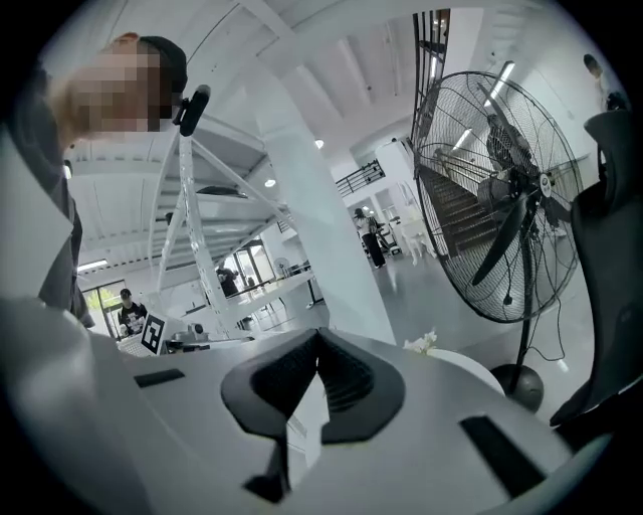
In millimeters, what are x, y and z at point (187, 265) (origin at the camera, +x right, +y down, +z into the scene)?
(-1180, 83, 1071)

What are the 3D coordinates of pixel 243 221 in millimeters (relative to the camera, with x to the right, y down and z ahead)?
(-473, -202, 841)

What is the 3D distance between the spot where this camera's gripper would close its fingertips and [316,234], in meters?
0.604

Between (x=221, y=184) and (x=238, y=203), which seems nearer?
(x=238, y=203)

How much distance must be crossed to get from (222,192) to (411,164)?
2.577 metres

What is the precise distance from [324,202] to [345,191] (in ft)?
18.828

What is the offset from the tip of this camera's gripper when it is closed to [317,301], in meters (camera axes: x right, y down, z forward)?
(-0.084, 0.857, 2.847)

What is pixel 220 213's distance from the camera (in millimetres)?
613

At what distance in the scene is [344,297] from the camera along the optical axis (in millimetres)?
691

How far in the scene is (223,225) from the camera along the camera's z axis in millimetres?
761

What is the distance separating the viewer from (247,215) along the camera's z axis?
0.786 m

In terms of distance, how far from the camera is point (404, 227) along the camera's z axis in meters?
2.497

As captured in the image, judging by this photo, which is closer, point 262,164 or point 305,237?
point 305,237

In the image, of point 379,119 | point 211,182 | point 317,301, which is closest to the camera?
point 211,182

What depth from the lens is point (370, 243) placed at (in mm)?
3672

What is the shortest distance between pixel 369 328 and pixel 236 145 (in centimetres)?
125.5

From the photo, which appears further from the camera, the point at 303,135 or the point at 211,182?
the point at 211,182

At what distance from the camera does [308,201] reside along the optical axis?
68.4cm

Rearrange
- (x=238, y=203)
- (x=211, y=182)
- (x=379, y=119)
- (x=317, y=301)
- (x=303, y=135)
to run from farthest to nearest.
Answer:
(x=379, y=119) → (x=317, y=301) → (x=211, y=182) → (x=303, y=135) → (x=238, y=203)

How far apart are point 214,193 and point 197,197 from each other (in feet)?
1.131

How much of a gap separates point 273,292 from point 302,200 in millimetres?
433

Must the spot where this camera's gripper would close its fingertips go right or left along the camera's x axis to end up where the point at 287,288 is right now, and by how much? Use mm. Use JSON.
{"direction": "left", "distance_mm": 147}

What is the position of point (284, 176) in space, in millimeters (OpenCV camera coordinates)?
(-191, -401, 709)

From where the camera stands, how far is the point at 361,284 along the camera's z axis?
69.3 centimetres

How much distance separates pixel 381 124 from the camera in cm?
466.5

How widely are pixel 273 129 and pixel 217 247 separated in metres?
0.921

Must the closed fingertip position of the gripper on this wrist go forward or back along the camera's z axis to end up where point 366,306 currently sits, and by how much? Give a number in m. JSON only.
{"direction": "forward", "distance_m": 0.581}
